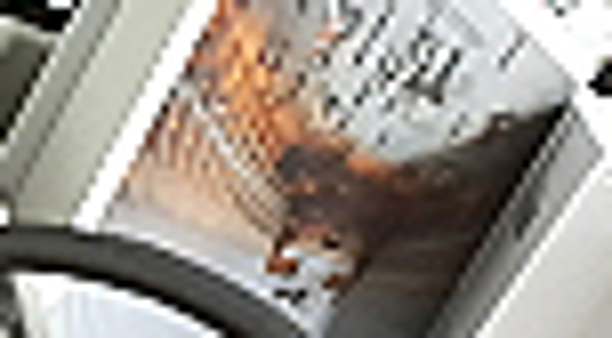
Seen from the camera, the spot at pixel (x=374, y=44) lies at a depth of 8.3 inches.
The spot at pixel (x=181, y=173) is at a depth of 7.8 inches.
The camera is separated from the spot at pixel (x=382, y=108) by 8.7 inches.
